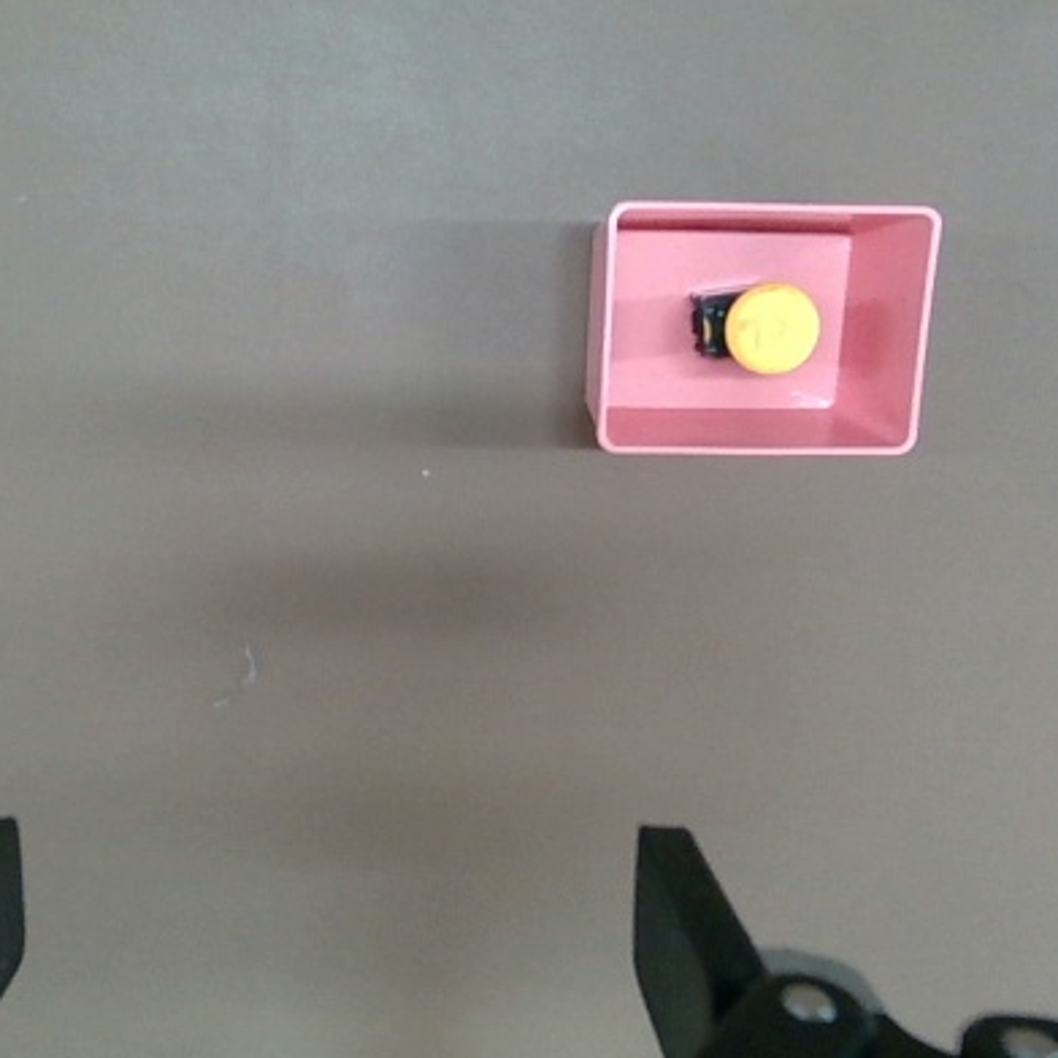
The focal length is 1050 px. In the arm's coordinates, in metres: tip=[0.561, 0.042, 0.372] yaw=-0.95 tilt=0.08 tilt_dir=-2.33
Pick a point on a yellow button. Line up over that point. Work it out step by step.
Yellow button: at (769, 326)
Where the gripper would land: (367, 450)
Error right in the image ≈ 0.172 m
Error up in the image ≈ 0.065 m
Image right, in the arm's axes = (cos(yaw), sin(yaw)) = (cos(-0.95), sin(-0.95)) = (0.582, -0.813)
Image up, in the arm's axes = (-sin(yaw), cos(yaw)) = (0.813, 0.582)
Move = error right * image right + error up * image up = 0.172 * (0.582, -0.813) + 0.065 * (0.813, 0.582) = (0.153, -0.102) m
Target = tip + move = (0.561, 0.042) + (0.153, -0.102) = (0.714, -0.060) m
Length of the move = sqrt(0.153^2 + (-0.102)^2) = 0.184 m
Lined up to begin with (within 0.02 m)? 0.184 >= 0.02, so no
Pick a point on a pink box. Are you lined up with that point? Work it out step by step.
Pink box: at (661, 399)
Where the gripper would land: (367, 450)
Error right in the image ≈ 0.149 m
Error up in the image ≈ 0.024 m
Image right, in the arm's axes = (cos(yaw), sin(yaw)) = (cos(-0.95), sin(-0.95)) = (0.582, -0.813)
Image up, in the arm's axes = (-sin(yaw), cos(yaw)) = (0.813, 0.582)
Move = error right * image right + error up * image up = 0.149 * (0.582, -0.813) + 0.024 * (0.813, 0.582) = (0.106, -0.107) m
Target = tip + move = (0.561, 0.042) + (0.106, -0.107) = (0.667, -0.065) m
Length of the move = sqrt(0.106^2 + (-0.107)^2) = 0.151 m
Lined up (within 0.02 m)? 0.151 >= 0.02, so no
